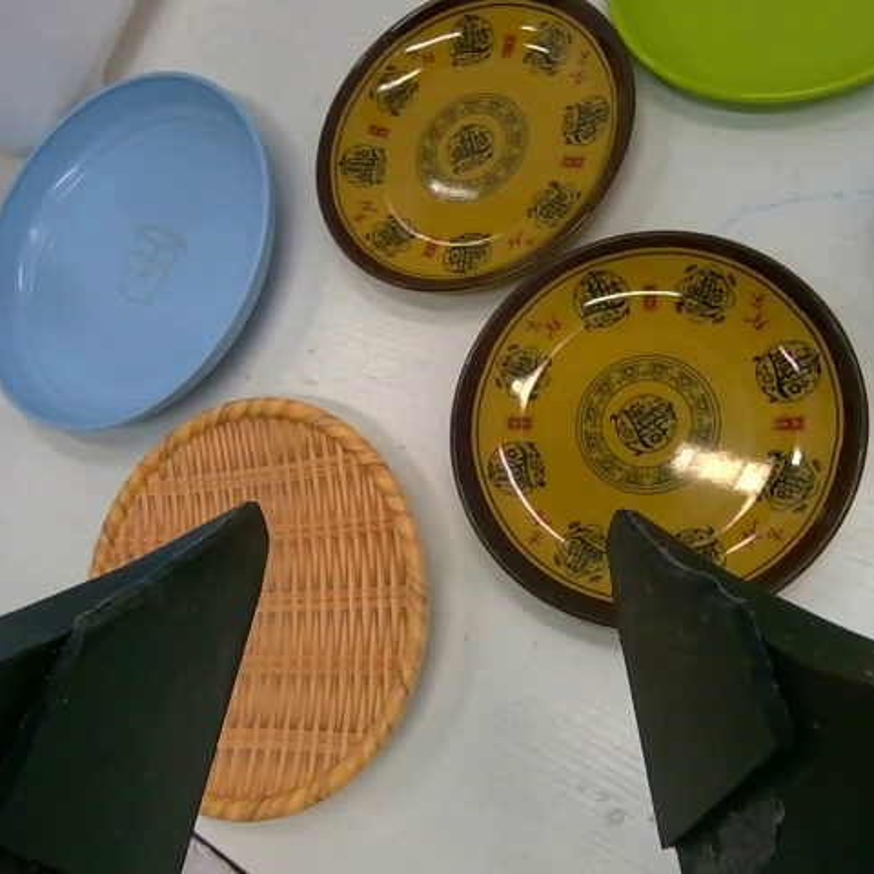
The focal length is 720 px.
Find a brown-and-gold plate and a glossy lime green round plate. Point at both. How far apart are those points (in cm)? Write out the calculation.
Brown-and-gold plate: pixel (665, 377), depth ≈ 27.7 cm
Glossy lime green round plate: pixel (725, 50), depth ≈ 28.9 cm
Difference across the image ≈ 13.9 cm
Depth difference = 28.9 - 27.7 = 1.2 cm
Distance = √(difference across the image² + depth difference²) = √(13.9² + 1.2²) = 14.0 cm
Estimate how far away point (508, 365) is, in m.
0.297
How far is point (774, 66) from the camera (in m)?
0.280
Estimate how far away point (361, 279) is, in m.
0.342
